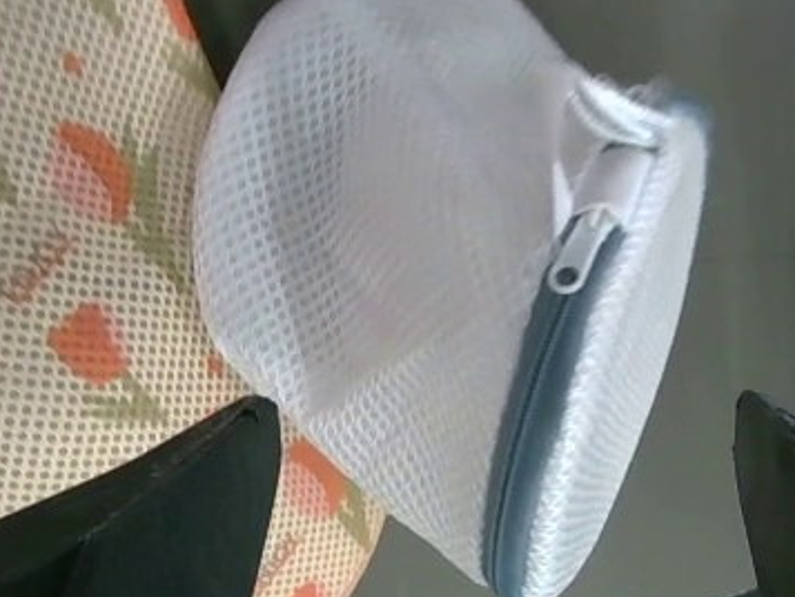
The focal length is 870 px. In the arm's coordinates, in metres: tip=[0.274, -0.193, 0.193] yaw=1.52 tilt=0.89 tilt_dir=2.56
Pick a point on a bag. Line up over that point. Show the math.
Bag: at (448, 223)
Spot straight below the gripper: (298, 328)
Offset right in the picture ≈ 0.028 m
Offset up in the picture ≈ 0.029 m
Picture right, in the arm's axes = (cos(yaw), sin(yaw)) = (cos(1.52), sin(1.52)) = (0.051, 0.999)
Picture up, in the arm's axes = (-sin(yaw), cos(yaw)) = (-0.999, 0.051)
Move = offset right × picture right + offset up × picture up = 0.028 × (0.051, 0.999) + 0.029 × (-0.999, 0.051) = (-0.028, 0.029) m
Goal = tip + move = (0.274, -0.193) + (-0.028, 0.029) = (0.246, -0.164) m
Distance to move = √((-0.028)² + 0.029²) = 0.040 m
Lined up before moving (within 0.02 m)? 0.040 ≥ 0.02, so no
